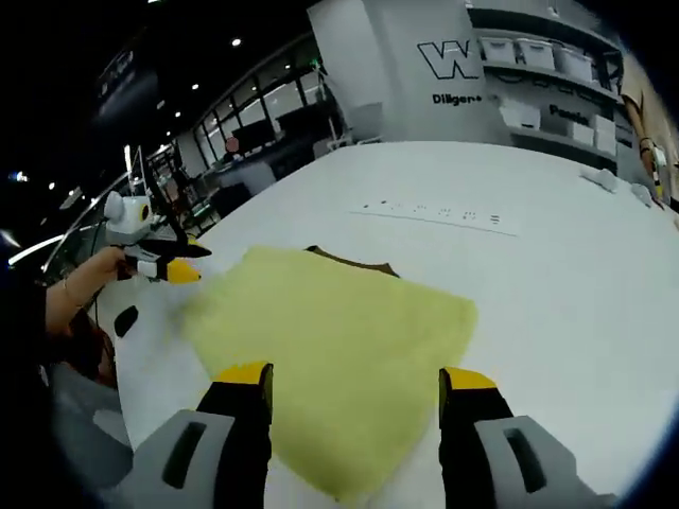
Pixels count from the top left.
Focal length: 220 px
[request] Checking: how far is the surface at (450, 128) from my camera right now? (Unit: centimetres)
[reply] 189.5 cm
[request] Find the depth of the surface at (270, 108). (Unit: centimetres)
[reply] 320.9 cm
[request] Depth estimate for the surface at (277, 395), please. (Unit: centimetres)
[reply] 16.9 cm
[request] Does the surface at (528, 325) fall at a range of less than 9.8 cm from the camera? Write 1 for yes and 0 for no.
[reply] 0
[request] What depth would a depth sensor at the camera report for the surface at (524, 335)? (Unit: centimetres)
[reply] 15.4 cm
[request] Could you check which is nearer to the camera, the surface at (298, 203) or the surface at (257, 153)?
[reply] the surface at (298, 203)
